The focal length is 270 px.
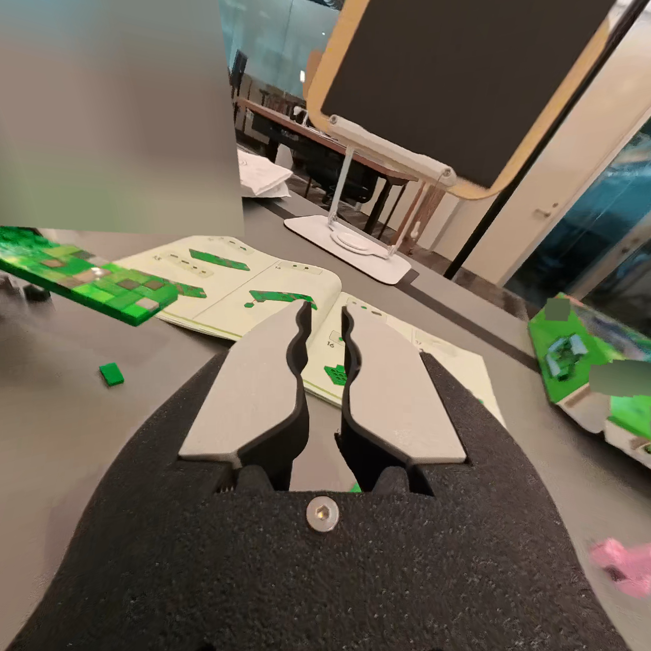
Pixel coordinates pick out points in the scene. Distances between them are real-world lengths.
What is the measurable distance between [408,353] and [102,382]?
0.173m

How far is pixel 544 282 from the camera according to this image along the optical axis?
3250mm

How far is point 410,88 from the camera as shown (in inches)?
15.08

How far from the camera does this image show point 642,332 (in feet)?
7.530

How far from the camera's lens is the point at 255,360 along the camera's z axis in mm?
90

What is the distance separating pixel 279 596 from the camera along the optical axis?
1.59 inches

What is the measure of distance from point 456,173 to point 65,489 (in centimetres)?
48.2

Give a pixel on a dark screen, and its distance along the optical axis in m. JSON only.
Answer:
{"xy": [468, 81], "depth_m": 0.359}

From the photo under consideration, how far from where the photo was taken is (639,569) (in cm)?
16.8

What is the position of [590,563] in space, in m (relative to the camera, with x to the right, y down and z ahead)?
(0.174, 0.156, 0.179)

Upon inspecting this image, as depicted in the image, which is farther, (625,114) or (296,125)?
(625,114)

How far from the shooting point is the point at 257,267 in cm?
31.8

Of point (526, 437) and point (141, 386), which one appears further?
point (526, 437)

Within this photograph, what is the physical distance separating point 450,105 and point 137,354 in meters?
0.471

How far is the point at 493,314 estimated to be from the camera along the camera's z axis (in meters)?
0.493

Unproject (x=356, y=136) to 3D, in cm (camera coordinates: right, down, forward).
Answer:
(4.6, -28.3, 40.9)

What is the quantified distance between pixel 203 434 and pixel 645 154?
13.808 ft

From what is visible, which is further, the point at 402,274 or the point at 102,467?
the point at 402,274
